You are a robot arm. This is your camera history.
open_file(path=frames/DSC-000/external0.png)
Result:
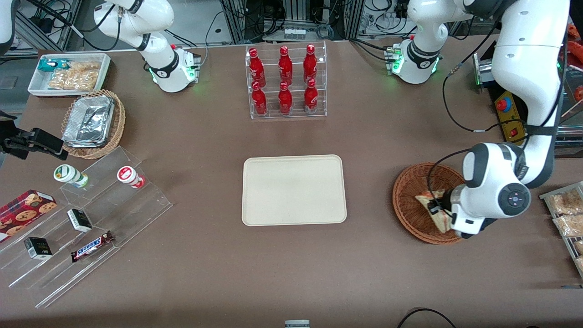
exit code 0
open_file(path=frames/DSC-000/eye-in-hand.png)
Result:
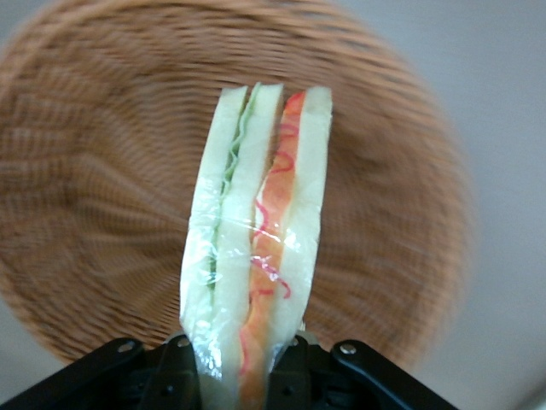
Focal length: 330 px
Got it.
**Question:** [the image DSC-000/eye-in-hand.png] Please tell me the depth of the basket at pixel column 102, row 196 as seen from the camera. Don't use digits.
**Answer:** twenty-three centimetres

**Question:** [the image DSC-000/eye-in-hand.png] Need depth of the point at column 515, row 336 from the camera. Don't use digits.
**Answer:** twenty-six centimetres

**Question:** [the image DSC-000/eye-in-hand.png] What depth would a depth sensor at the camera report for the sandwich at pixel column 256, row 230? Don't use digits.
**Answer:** eleven centimetres

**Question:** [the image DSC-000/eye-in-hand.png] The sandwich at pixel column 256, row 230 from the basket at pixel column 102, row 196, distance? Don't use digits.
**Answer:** seventeen centimetres

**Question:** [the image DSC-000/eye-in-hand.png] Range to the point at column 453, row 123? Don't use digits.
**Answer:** twenty-one centimetres

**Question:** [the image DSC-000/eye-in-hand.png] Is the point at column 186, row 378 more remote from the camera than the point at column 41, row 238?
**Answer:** no

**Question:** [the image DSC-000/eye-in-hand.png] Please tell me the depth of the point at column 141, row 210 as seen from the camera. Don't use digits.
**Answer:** twenty-four centimetres

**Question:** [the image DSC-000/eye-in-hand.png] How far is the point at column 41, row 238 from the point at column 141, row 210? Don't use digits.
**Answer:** seven centimetres

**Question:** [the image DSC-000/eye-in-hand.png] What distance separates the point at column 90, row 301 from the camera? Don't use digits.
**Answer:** twenty-five centimetres

